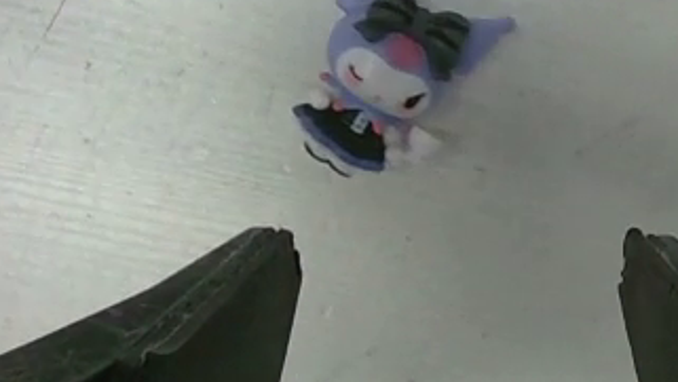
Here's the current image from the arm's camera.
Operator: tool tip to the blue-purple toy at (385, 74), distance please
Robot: roughly 3.6 in
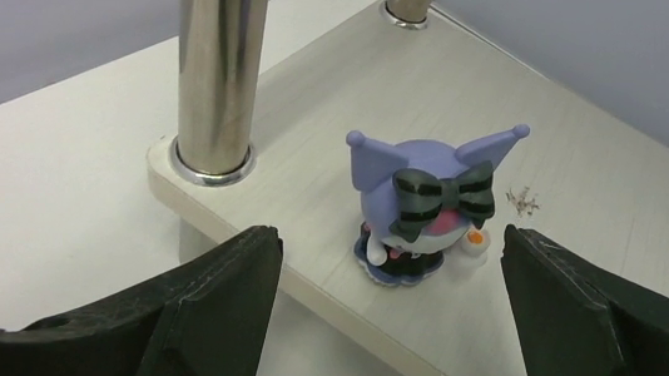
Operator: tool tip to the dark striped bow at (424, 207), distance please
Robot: roughly 0.8 in
